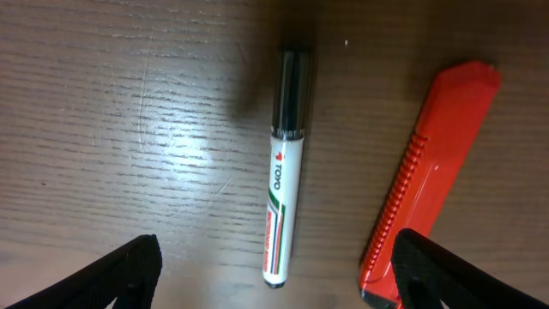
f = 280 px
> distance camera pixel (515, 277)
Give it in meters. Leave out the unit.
0.173
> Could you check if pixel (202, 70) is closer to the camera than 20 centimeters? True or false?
True
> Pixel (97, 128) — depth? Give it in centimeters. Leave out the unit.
13.6
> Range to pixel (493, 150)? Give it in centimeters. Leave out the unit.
13.3
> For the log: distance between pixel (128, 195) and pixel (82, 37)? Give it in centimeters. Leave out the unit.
8.2
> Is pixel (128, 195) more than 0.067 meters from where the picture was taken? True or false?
True
